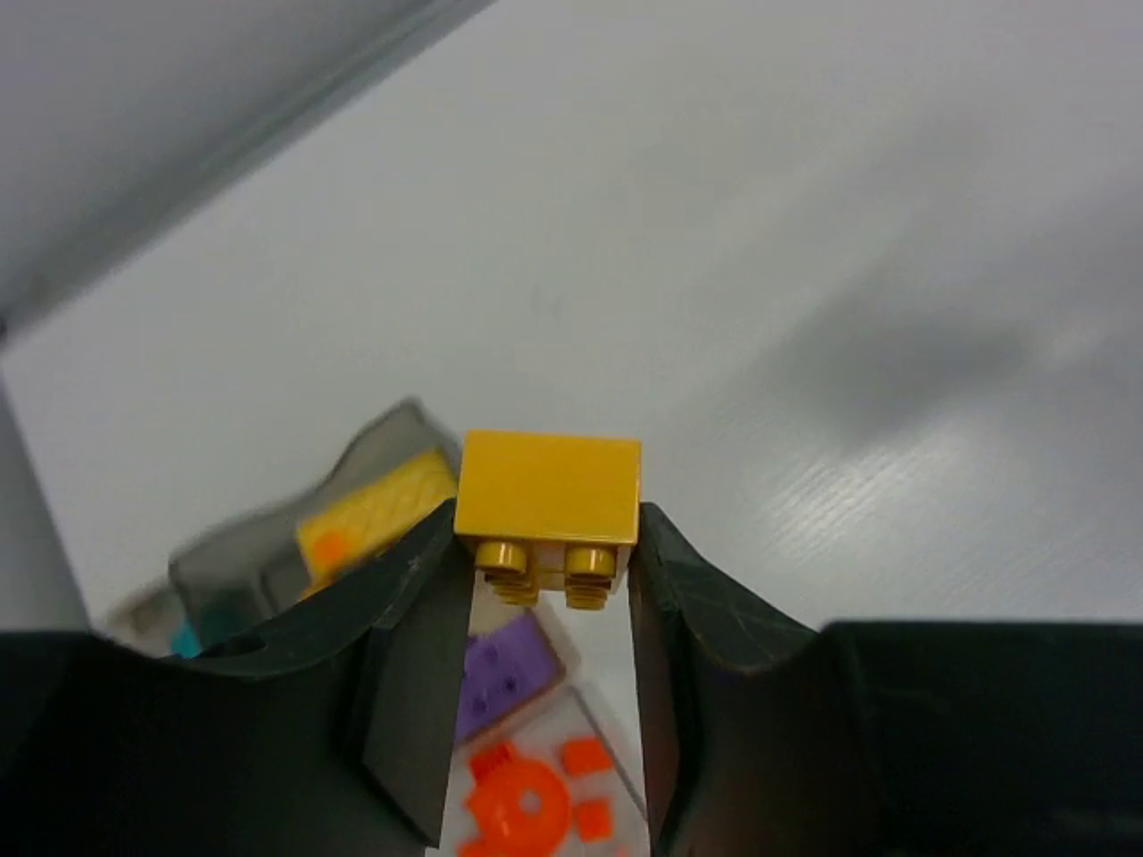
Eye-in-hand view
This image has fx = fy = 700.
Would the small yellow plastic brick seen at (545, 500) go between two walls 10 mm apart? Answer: No.
